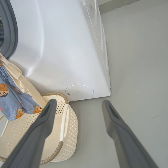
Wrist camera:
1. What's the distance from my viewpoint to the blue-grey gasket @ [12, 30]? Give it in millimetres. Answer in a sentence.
The blue-grey gasket @ [12, 30] lies at roughly 248 mm from the camera.
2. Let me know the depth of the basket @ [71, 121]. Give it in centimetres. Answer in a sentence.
Relative to the camera, the basket @ [71, 121] sits at a depth of 34.0 cm.
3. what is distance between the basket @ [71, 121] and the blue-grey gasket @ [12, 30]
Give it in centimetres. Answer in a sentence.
The blue-grey gasket @ [12, 30] lies at a distance from the basket @ [71, 121] of about 28.1 cm.
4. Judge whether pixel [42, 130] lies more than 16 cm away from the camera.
no
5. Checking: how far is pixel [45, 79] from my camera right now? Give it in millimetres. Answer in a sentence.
The z-distance from the camera to pixel [45, 79] is 368 mm.
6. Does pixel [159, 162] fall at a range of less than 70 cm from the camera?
yes
